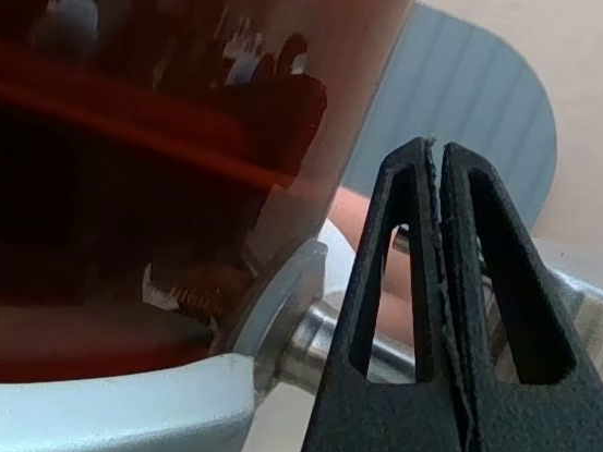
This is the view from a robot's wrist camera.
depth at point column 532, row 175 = 97.6 cm.
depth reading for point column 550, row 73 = 97.6 cm.
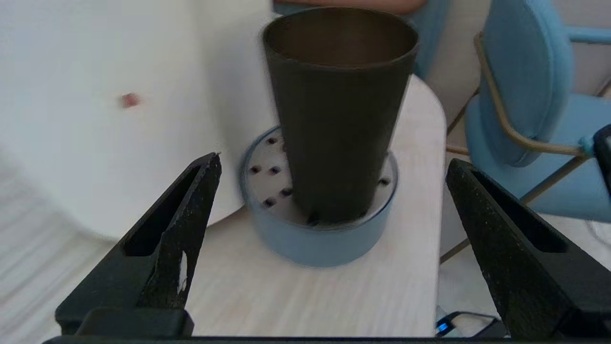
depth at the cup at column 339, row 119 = 15.5 cm.
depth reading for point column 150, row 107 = 17.8 cm.
